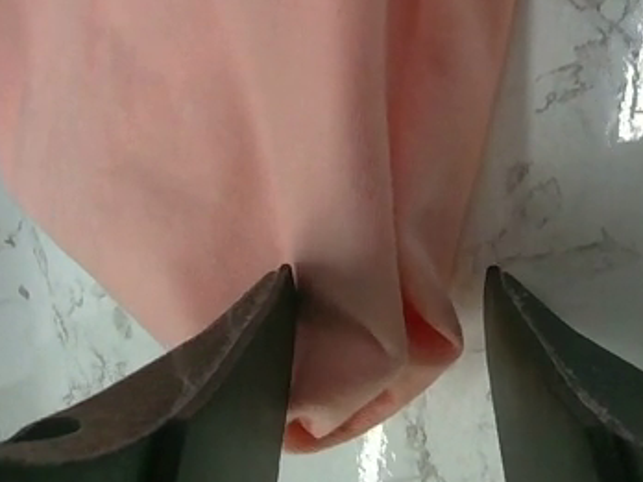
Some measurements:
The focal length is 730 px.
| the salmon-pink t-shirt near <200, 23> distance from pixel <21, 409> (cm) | 31 |
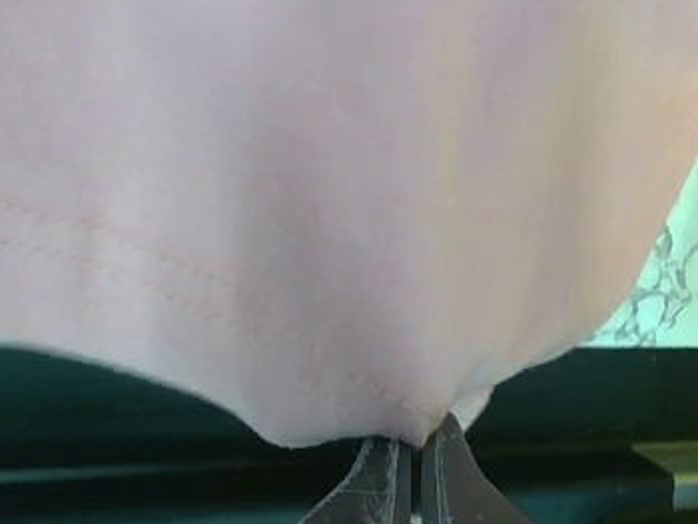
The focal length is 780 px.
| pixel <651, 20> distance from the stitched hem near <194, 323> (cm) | 11 |
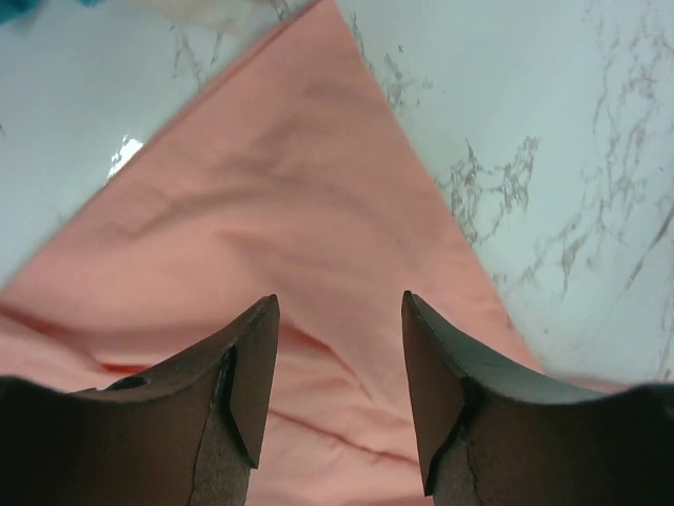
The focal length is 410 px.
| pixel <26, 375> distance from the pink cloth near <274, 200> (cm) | 16 |
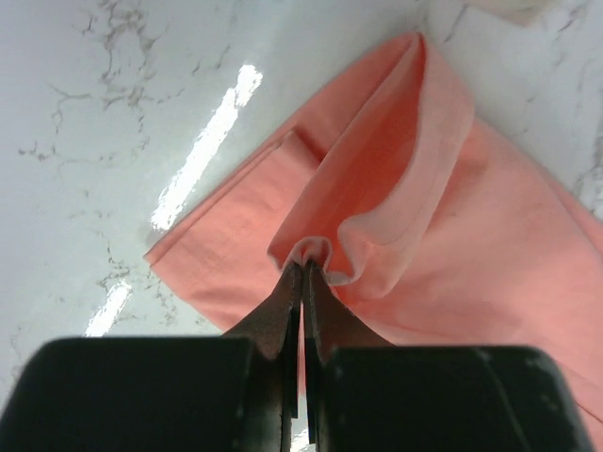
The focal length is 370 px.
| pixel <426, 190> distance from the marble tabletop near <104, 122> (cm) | 17 |
